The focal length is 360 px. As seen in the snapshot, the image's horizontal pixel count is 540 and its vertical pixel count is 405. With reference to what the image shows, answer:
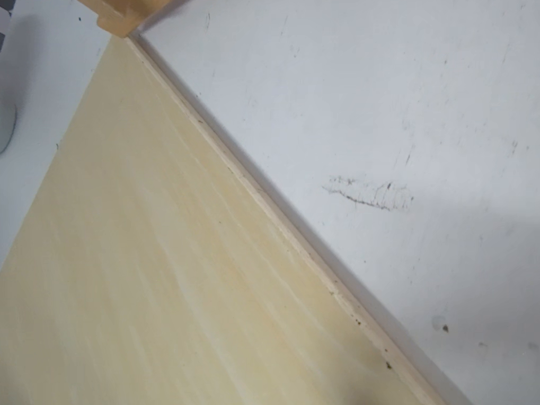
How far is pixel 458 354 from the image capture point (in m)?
0.095

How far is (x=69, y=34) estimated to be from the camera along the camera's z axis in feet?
1.244

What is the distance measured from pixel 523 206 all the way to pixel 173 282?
0.538 ft

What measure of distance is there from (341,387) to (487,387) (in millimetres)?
49

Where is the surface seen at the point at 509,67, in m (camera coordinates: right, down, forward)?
(0.079, -0.042, 0.108)

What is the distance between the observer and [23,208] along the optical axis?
36.0 cm

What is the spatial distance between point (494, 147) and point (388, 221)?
4.2cm

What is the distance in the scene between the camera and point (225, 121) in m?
0.200

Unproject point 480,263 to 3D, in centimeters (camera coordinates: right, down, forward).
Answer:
(6.5, 1.7, 9.8)

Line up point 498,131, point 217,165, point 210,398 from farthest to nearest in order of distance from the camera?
point 217,165 > point 210,398 > point 498,131

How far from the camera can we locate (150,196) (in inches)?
8.99

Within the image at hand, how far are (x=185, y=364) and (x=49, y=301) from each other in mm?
150

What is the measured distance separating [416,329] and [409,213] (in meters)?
0.037

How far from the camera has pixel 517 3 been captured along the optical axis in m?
0.112

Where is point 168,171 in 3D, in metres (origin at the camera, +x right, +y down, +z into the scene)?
(-0.053, -0.014, 0.223)

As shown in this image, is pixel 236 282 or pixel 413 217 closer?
pixel 413 217

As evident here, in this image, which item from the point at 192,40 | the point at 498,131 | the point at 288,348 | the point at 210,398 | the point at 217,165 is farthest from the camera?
the point at 192,40

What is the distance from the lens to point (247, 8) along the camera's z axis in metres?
0.211

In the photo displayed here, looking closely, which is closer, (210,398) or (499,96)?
(499,96)

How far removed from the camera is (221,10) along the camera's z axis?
228 mm

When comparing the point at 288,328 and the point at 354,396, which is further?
the point at 288,328

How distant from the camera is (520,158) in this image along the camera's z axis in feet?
0.321

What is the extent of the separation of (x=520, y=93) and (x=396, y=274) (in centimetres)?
6.8
